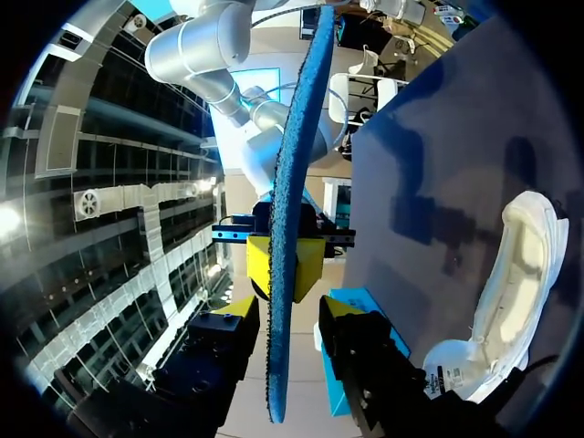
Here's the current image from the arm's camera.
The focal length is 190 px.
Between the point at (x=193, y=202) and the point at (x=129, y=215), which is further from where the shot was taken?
My answer is the point at (x=193, y=202).
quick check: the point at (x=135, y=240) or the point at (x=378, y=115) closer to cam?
It looks like the point at (x=378, y=115) is nearer.
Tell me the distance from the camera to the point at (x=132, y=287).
3.34 m.
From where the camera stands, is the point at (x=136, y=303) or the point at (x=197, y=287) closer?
The point at (x=136, y=303), it seems.
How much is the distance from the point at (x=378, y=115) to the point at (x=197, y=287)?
About 7.31 m.
